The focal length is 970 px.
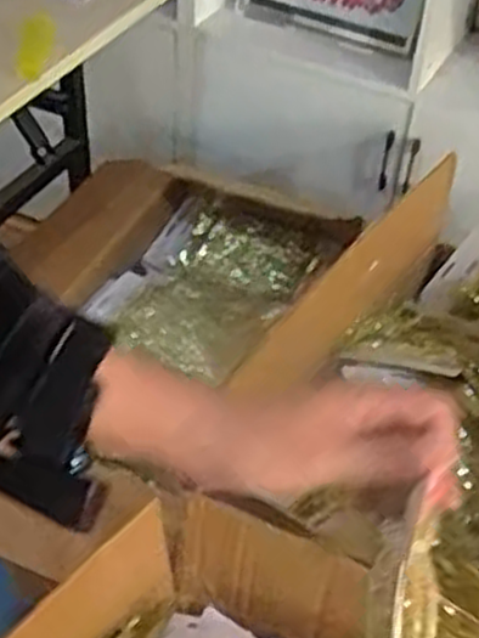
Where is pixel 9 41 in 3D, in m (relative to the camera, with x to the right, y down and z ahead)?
(-0.330, -0.396, 1.406)

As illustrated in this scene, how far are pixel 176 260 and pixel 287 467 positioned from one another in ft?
3.877

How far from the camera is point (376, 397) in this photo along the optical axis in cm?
47.4

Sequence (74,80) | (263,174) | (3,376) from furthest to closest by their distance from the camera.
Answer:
(263,174)
(74,80)
(3,376)

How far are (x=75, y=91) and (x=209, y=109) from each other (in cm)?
30.7

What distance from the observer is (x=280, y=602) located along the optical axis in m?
1.005

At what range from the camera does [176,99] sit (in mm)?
1842

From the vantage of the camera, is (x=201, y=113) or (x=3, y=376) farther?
(x=201, y=113)

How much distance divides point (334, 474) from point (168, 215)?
1222 millimetres

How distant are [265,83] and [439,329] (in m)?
0.602

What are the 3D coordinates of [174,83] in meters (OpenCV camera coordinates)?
(-0.122, -0.438, 1.831)

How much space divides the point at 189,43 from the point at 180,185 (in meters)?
0.287

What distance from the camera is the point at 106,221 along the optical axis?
1662 millimetres

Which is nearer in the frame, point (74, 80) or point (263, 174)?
point (74, 80)

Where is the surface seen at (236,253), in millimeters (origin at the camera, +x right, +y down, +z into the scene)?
(-6, -109, 1632)

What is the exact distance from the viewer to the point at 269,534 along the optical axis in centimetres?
97.9

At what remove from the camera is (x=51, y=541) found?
1.170m

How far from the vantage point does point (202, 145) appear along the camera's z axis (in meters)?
1.868

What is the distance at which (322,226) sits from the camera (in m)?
1.628

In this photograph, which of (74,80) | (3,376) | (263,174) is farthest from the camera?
(263,174)

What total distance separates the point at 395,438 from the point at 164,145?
1.510 meters

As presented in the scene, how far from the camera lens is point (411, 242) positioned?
1468 mm

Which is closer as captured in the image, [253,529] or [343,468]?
[343,468]
